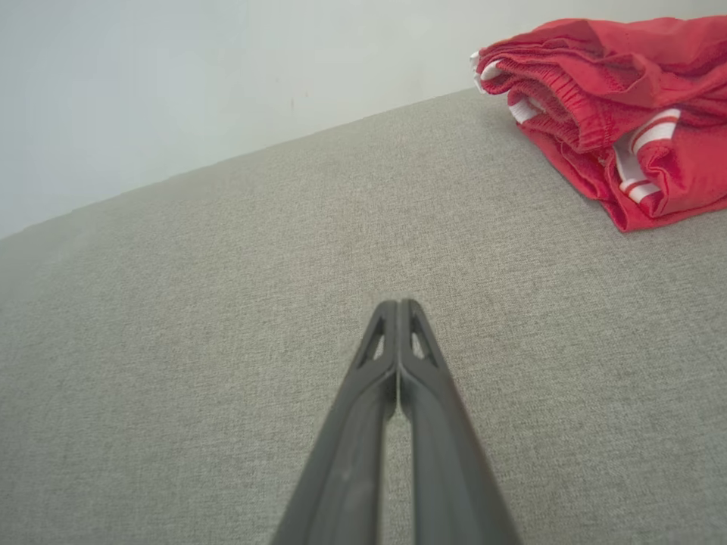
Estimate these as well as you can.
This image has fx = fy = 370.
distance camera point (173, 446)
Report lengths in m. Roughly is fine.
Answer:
0.19 m from the camera.
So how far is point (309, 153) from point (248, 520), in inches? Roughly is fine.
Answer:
Estimated: 13 in.
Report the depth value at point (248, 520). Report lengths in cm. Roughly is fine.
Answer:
Around 15 cm.
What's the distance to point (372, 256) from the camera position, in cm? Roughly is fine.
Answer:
Roughly 23 cm.
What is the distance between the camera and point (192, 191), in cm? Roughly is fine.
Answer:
41 cm.
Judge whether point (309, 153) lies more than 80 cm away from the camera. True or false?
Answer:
false
